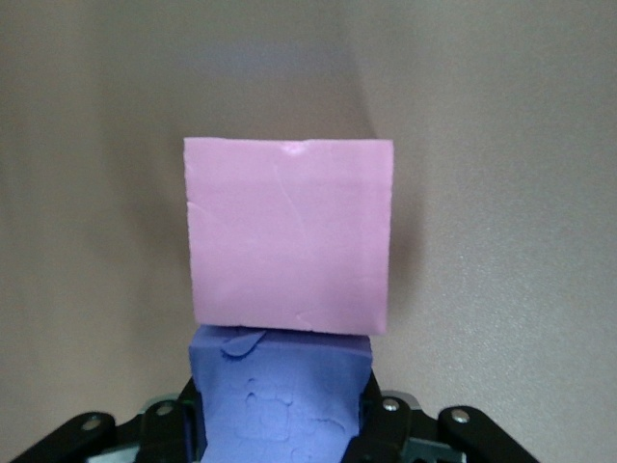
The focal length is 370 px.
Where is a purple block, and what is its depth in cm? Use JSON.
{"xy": [284, 394], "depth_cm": 12.4}
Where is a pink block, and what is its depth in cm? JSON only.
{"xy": [289, 236], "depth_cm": 11.4}
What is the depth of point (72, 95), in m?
0.189
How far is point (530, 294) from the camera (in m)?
0.161
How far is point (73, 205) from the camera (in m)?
0.200
